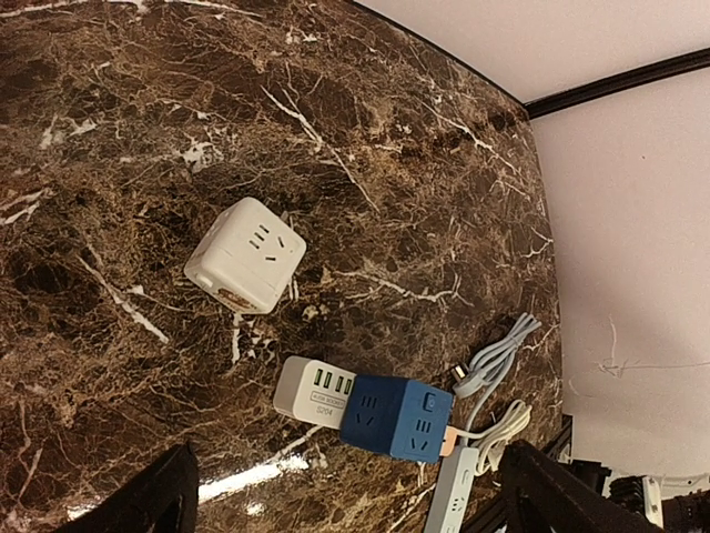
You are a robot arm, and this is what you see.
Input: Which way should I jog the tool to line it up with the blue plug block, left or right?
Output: right
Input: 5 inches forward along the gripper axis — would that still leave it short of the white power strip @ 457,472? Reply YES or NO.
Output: YES
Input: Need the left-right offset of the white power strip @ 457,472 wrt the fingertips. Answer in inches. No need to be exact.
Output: right 5
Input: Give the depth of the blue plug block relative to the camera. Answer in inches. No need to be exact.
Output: 10
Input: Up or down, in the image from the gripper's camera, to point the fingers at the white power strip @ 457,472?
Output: down
